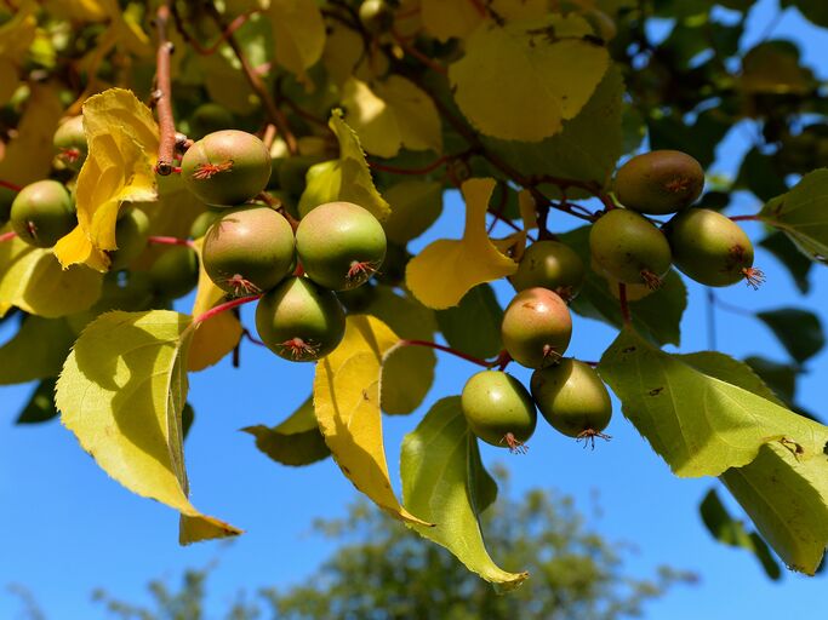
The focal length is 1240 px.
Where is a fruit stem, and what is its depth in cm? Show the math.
Pixel: (223, 308)
Endpoints: (193, 321), (261, 296)
Size in pixels = √((261 - 193)² + (321 - 296)²) = 72 px
Physical size ≈ 2.0 cm
Depth = focal length · physical size / size in pixels = 1240 · 2.0 / 72 = 34.4 cm
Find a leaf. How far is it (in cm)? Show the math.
Pixel: (136, 407)
Endpoints: (104, 315), (182, 543)
Size in pixels = √((182 - 104)² + (543 - 315)²) = 241 px
Physical size ≈ 6.1 cm
Depth = focal length · physical size / size in pixels = 1240 · 6.1 / 241 = 31.4 cm
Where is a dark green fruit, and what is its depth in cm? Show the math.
Pixel: (712, 248)
Endpoints: (671, 220), (763, 281)
Size in pixels = √((763 - 671)² + (281 - 220)²) = 110 px
Physical size ≈ 3.0 cm
Depth = focal length · physical size / size in pixels = 1240 · 3.0 / 110 = 33.8 cm
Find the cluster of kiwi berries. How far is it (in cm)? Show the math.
Pixel: (616, 262)
Endpoints: (478, 436), (703, 172)
Size in pixels = √((703 - 478)² + (436 - 172)²) = 347 px
Physical size ≈ 9.5 cm
Depth = focal length · physical size / size in pixels = 1240 · 9.5 / 347 = 33.9 cm
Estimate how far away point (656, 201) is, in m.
0.342
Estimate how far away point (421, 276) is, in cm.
35.4
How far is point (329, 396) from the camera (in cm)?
33.7
